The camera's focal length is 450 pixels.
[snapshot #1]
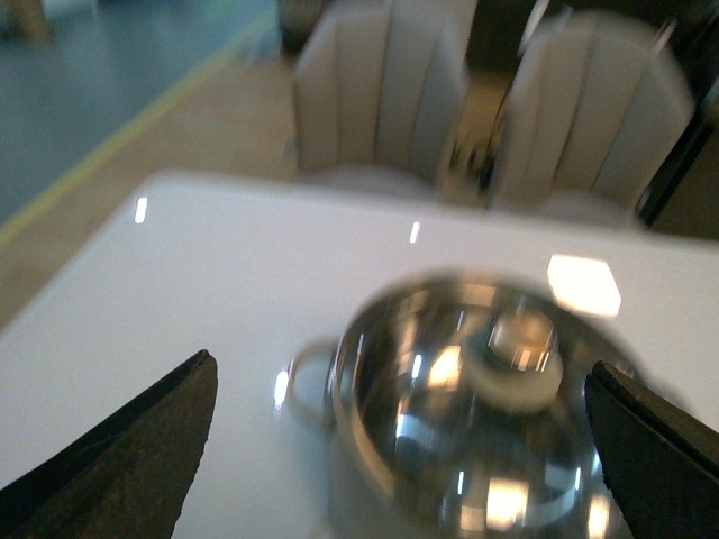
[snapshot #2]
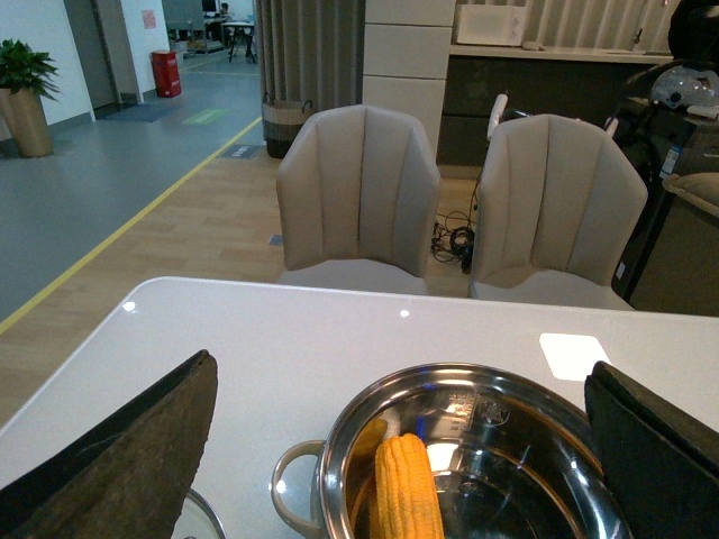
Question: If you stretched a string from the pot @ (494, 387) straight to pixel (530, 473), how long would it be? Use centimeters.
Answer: Approx. 8.0 cm

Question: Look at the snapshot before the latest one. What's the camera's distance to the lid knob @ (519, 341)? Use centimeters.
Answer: Approx. 29.1 cm

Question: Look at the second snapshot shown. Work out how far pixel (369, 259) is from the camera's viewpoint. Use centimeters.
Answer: Approx. 149.6 cm

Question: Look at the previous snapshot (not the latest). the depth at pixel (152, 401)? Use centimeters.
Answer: Approx. 7.9 cm

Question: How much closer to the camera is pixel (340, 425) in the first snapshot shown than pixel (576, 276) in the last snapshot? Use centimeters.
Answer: 111.4 cm

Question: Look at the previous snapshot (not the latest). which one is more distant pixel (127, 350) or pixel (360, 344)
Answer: Pixel (127, 350)

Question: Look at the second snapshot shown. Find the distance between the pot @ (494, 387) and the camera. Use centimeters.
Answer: Approx. 40.3 cm

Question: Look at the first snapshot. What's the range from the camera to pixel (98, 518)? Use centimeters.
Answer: Approx. 6.2 cm

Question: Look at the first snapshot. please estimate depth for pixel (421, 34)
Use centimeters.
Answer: Approx. 119.4 cm

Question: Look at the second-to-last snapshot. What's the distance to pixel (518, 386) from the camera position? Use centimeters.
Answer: Approx. 29.2 cm

